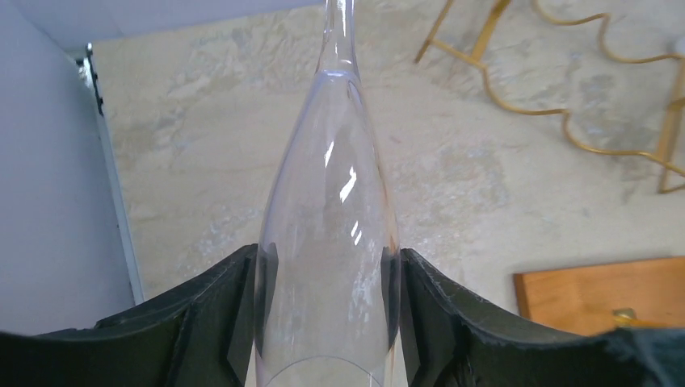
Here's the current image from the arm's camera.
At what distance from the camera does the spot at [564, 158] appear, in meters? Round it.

0.41

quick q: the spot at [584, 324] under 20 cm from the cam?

No

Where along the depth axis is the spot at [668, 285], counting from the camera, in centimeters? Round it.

37

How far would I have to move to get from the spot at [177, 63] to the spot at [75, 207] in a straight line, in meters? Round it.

0.17

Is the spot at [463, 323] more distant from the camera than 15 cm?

No

